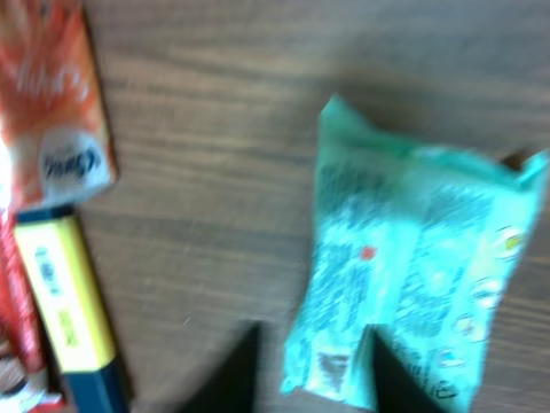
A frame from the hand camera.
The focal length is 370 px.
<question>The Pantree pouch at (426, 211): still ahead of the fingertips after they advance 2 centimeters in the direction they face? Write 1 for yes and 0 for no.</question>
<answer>1</answer>
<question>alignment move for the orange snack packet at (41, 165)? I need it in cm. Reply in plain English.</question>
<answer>Relative to where the gripper currently aims, the orange snack packet at (41, 165) lies 9.5 centimeters left and 3.1 centimeters up.</answer>
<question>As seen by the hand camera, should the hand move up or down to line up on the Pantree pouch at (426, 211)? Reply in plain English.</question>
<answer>In the gripper's camera frame, the direction toward the Pantree pouch at (426, 211) is up.</answer>
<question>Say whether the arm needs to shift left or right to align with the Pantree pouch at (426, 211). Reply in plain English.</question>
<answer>To bring the tool in line with the Pantree pouch at (426, 211), nudge it right.</answer>
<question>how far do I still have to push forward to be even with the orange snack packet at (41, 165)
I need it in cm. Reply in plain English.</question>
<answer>The forward offset of the orange snack packet at (41, 165) from the gripper's fingertips along the approach axis is 4.8 centimeters.</answer>
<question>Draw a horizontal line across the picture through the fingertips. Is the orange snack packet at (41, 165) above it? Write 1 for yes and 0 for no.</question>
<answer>1.</answer>
